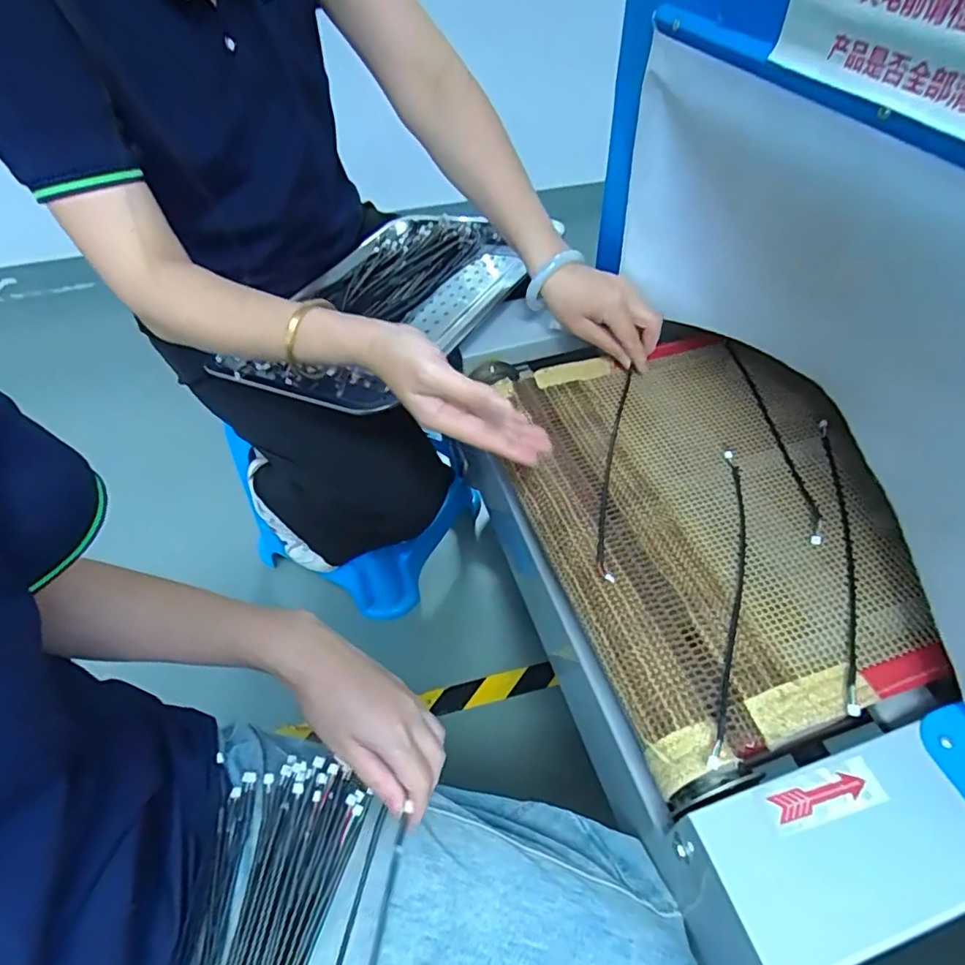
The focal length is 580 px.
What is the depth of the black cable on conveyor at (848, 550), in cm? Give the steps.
Opposite edges: (828, 421), (856, 717)
True span ≈ 23.6 cm
Span in the image = √((856 − 828)² + (717 − 421)²) = 297 px
Depth = focal length × true span ÷ span in the image = 580 × 23.6 ÷ 297 = 46.1 cm
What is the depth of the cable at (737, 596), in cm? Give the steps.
Opposite edges: (733, 451), (714, 771)
True span ≈ 24.3 cm
Span in the image = √((733 − 714)² + (771 − 451)²) = 321 px
Depth = focal length × true span ÷ span in the image = 580 × 24.3 ÷ 321 = 43.9 cm
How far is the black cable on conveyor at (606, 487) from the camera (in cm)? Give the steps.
Opposite edges: (626, 369), (605, 580)
True span ≈ 19.0 cm
Span in the image = √((626 − 605)² + (580 − 369)²) = 212 px
Depth = focal length × true span ÷ span in the image = 580 × 19.0 ÷ 212 = 52.0 cm
